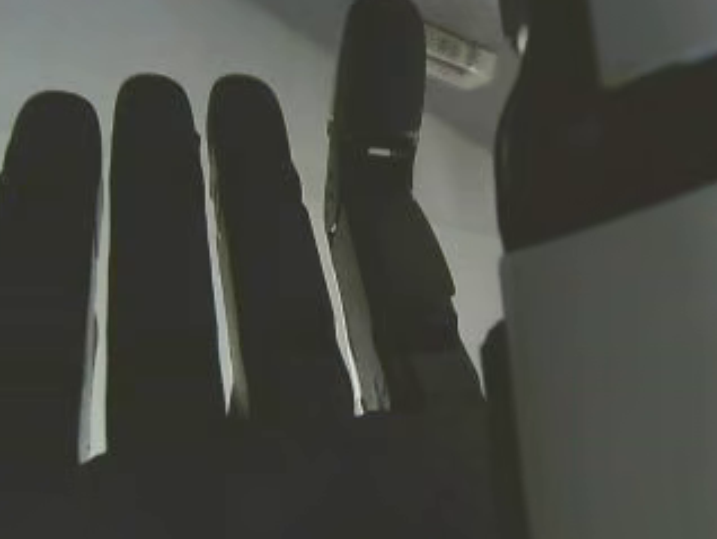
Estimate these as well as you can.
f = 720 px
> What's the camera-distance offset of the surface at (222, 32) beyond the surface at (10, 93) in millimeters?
Looks like 69 mm.
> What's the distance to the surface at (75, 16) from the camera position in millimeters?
I'd estimate 298 mm.
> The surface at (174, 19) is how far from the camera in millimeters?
The surface at (174, 19) sits about 333 mm away.
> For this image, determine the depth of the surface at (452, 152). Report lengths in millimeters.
It's 530 mm away.
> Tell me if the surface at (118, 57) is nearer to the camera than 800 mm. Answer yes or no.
Yes
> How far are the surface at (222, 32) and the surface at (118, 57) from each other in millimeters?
I'd say 56 mm.
